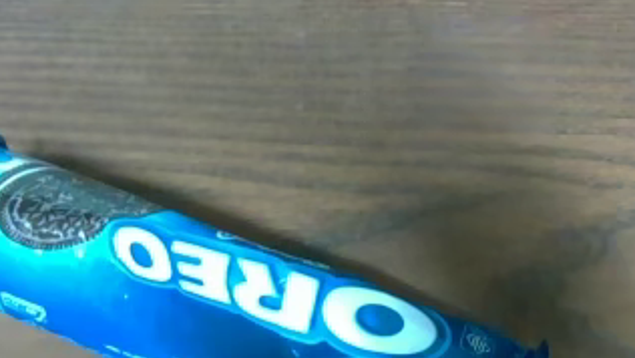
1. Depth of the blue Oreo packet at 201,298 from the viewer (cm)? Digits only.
16.9
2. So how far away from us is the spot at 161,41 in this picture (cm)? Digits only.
25.9
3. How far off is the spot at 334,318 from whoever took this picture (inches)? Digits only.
6.3
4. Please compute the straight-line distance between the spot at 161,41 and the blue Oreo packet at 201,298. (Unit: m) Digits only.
0.124
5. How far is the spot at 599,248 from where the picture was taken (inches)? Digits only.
7.7
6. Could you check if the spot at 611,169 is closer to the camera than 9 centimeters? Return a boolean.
false
